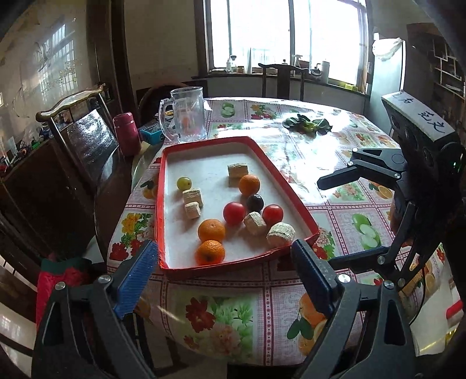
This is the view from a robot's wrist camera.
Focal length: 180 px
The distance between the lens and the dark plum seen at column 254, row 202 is 263 mm.
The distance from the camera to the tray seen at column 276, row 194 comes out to 301 mm.
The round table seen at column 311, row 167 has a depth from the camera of 365 mm.
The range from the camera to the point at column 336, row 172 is 178 mm.
